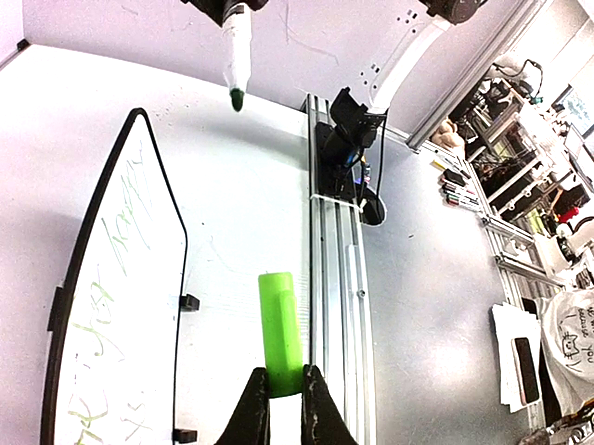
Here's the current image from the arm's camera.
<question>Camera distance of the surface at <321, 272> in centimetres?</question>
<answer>Approx. 45.9cm.</answer>
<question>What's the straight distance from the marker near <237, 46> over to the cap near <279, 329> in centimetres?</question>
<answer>Approx. 8.8cm.</answer>
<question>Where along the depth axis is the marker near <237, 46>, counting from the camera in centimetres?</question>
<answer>Approx. 8.8cm.</answer>
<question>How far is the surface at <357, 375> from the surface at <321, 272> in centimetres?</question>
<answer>Approx. 15.9cm.</answer>
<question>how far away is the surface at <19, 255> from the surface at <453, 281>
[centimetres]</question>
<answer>Approx. 72.4cm.</answer>
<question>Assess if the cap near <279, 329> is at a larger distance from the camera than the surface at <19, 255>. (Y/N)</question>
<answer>N.</answer>
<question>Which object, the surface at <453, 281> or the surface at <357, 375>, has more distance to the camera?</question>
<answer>The surface at <453, 281>.</answer>
